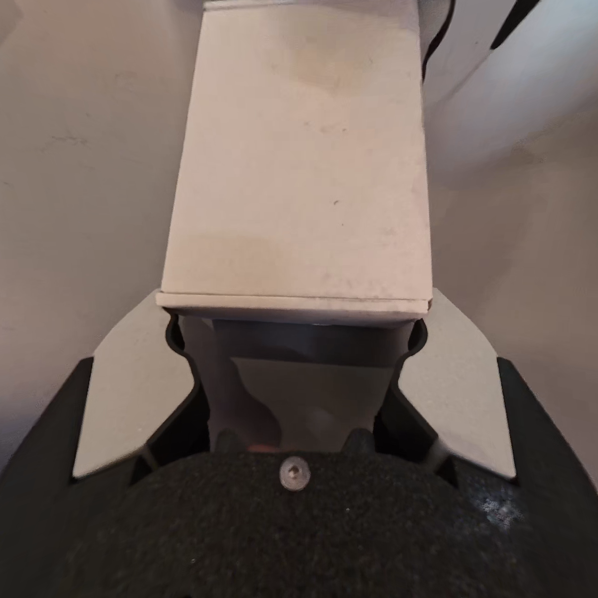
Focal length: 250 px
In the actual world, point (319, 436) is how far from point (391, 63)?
Approximately 17.9cm.
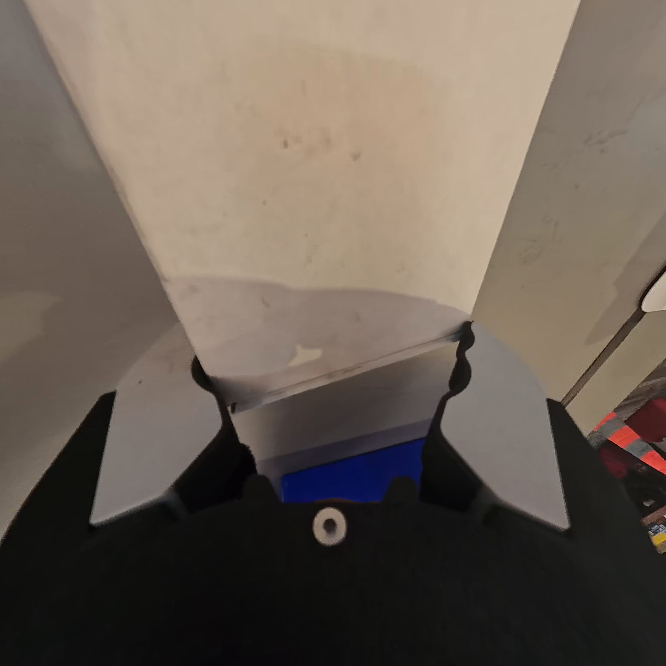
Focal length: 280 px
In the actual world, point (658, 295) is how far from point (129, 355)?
Approximately 42.9cm.
